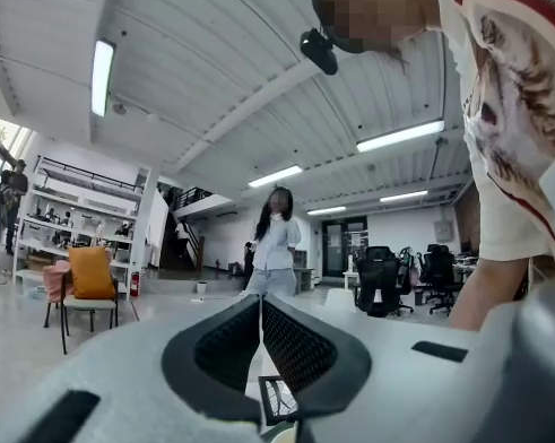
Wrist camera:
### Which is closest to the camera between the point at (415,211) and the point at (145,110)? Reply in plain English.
Of the point at (415,211) and the point at (145,110), the lower depth value goes to the point at (145,110).

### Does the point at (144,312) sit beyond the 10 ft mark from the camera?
no

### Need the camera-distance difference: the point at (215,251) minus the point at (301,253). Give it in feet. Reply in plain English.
Measured from the camera, the point at (215,251) sits behind the point at (301,253) by 2.6 ft.

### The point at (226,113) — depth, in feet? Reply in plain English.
Relative to the camera, the point at (226,113) sits at a depth of 7.0 ft.

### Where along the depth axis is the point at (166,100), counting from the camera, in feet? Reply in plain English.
From where the picture was taken, the point at (166,100) is about 5.7 ft away.

